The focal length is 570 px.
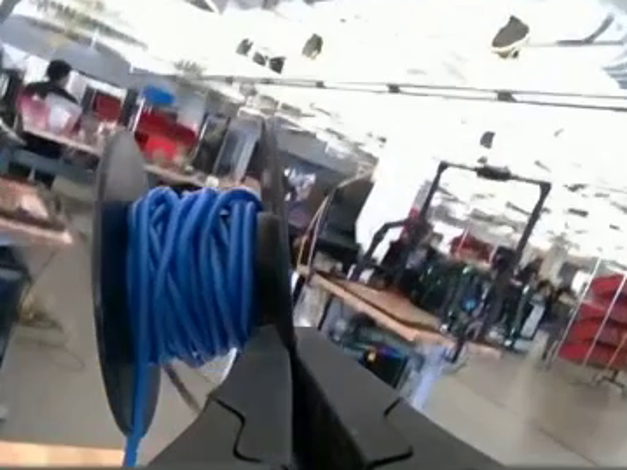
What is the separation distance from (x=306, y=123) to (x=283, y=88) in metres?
0.401

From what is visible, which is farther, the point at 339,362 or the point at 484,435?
the point at 484,435

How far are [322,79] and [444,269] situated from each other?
2492mm

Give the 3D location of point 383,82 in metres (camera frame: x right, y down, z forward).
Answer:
(0.611, -1.386, 5.351)

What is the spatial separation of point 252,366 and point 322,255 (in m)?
4.191

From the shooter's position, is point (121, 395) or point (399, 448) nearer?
point (399, 448)

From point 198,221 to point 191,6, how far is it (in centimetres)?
566.1

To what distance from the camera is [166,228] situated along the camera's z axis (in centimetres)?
11.7

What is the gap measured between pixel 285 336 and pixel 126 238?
0.043m

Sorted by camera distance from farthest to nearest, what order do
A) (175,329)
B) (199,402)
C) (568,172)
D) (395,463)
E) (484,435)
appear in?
(568,172) > (484,435) > (199,402) > (175,329) > (395,463)

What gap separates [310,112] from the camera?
5.521m

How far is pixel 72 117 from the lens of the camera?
451.0 cm

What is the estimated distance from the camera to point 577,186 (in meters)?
5.351

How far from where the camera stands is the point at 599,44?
147.45 inches

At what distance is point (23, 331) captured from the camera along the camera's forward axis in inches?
117.62

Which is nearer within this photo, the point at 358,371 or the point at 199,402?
the point at 358,371

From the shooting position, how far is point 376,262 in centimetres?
401.4

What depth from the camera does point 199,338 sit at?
11.7 cm

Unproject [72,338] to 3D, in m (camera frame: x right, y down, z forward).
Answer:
(-1.450, 0.618, 3.191)

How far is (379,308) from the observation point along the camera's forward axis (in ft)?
11.220

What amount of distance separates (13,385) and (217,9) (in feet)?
13.282

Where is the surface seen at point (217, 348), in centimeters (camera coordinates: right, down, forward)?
(-2.1, 2.4, 11.9)

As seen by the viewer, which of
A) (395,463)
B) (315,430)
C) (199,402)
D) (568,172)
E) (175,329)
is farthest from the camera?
(568,172)
